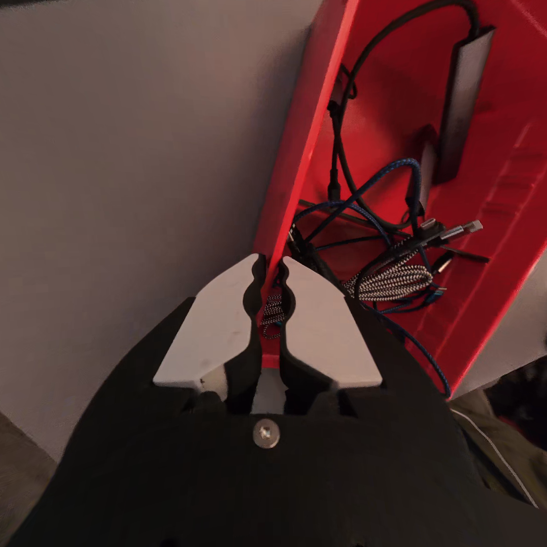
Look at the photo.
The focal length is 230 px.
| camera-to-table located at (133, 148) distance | 17 cm |
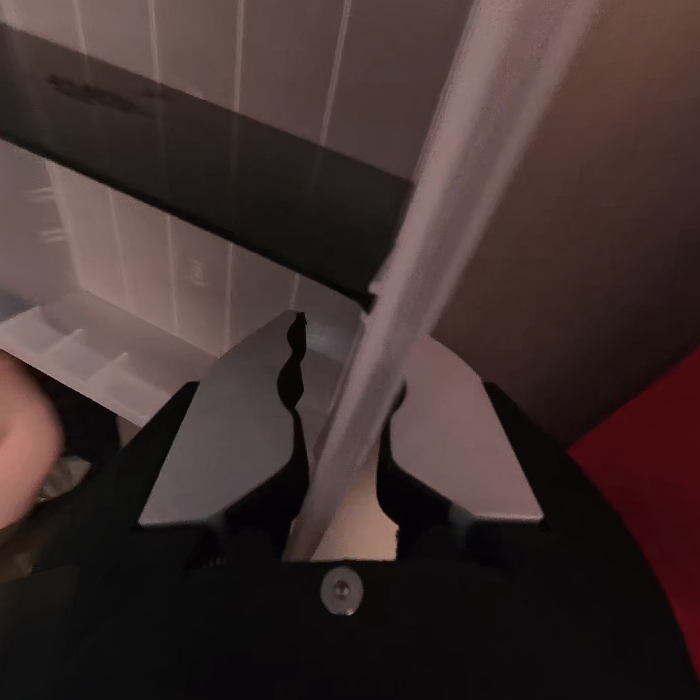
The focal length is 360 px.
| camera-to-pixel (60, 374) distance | 19 cm |
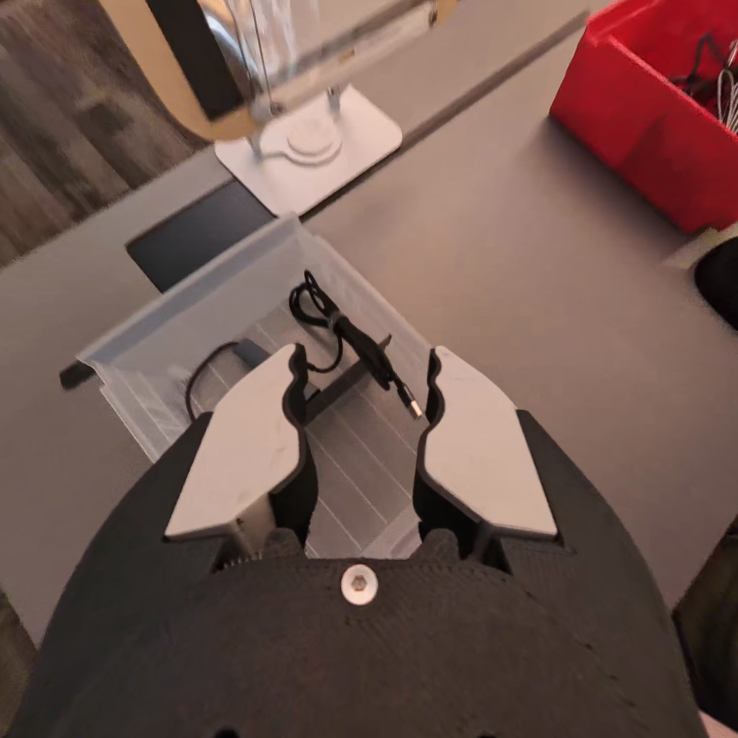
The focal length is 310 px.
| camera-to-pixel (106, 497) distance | 31 cm |
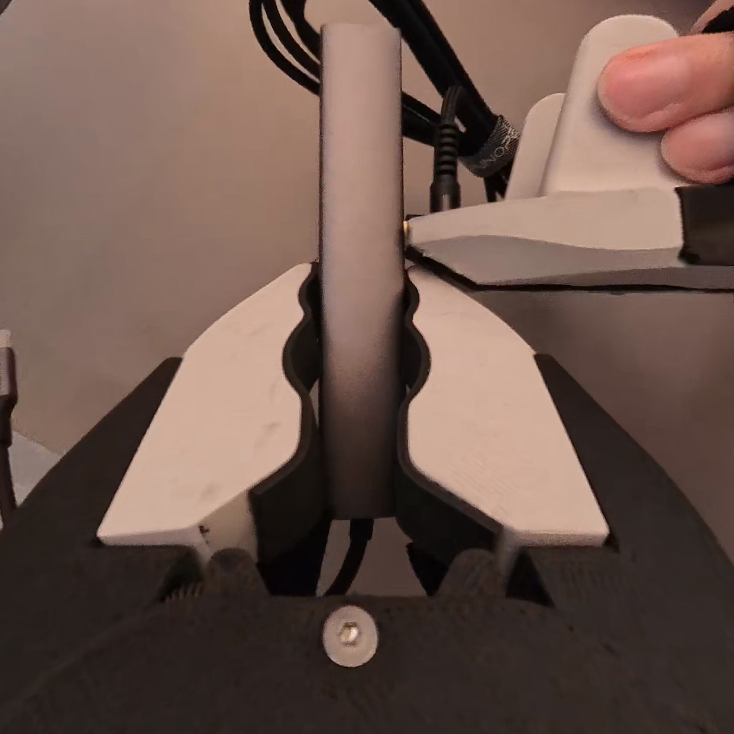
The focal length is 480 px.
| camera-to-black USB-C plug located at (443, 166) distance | 12 cm |
